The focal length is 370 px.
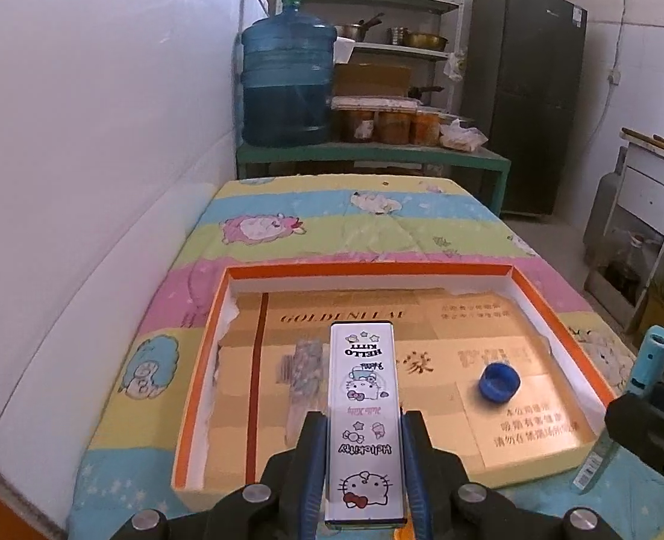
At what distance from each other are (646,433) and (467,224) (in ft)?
1.635

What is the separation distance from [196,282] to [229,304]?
72 mm

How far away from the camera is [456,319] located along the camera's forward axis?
32.8 centimetres

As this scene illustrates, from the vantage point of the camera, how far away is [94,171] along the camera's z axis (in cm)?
25.9

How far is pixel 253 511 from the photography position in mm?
67

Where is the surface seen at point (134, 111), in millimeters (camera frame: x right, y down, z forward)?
(-210, -175, 327)

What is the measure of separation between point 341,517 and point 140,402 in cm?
21.3

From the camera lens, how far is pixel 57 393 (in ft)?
0.621

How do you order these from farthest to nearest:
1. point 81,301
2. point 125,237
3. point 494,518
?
1. point 125,237
2. point 81,301
3. point 494,518

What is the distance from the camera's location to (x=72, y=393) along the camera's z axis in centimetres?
20.6

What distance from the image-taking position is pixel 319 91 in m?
0.980

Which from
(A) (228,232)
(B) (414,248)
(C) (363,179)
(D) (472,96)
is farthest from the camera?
(D) (472,96)

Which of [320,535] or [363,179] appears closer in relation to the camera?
[320,535]

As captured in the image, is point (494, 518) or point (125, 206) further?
point (125, 206)

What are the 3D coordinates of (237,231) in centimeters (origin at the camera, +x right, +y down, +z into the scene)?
(-13.3, -5.7, 50.9)

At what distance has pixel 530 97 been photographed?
172.4 cm

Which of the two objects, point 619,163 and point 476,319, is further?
point 619,163

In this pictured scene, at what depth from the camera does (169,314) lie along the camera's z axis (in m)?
0.339

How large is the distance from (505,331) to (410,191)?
0.421 meters

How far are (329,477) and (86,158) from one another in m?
0.294

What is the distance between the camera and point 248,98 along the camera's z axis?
0.959 metres

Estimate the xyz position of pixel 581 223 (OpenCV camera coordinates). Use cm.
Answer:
(154.7, -34.9, 193.6)

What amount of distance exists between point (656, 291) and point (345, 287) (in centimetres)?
129.5
